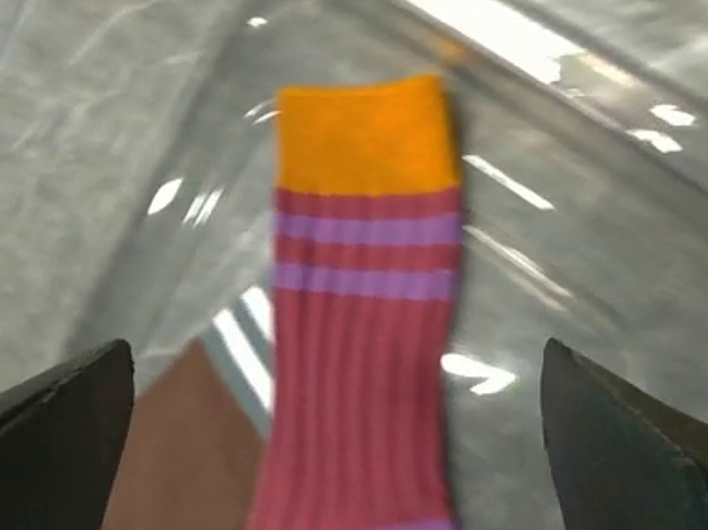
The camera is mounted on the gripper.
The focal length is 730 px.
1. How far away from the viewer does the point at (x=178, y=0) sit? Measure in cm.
Around 32.1 centimetres
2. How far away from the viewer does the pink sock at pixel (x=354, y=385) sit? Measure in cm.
Around 27.4 centimetres
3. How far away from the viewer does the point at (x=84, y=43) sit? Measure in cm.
Around 34.7 centimetres
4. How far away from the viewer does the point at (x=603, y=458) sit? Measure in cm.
Around 10.9 centimetres
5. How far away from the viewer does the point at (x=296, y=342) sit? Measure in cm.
Around 28.0 centimetres
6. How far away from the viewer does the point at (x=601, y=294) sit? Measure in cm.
Around 24.7 centimetres
